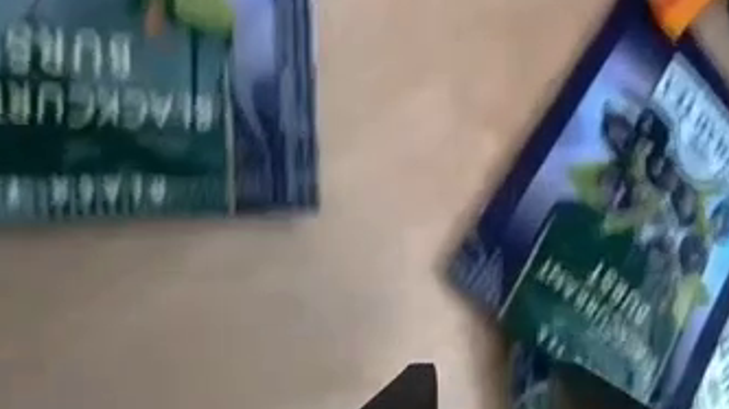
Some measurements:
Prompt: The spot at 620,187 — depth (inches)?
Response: Somewhere near 5.3 inches.

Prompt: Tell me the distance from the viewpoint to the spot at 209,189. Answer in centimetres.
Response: About 9.5 centimetres.

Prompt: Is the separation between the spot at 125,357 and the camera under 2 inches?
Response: no

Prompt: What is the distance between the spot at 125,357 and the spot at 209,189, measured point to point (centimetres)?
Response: Roughly 2.5 centimetres in a straight line.

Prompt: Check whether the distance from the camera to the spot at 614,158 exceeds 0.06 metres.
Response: yes

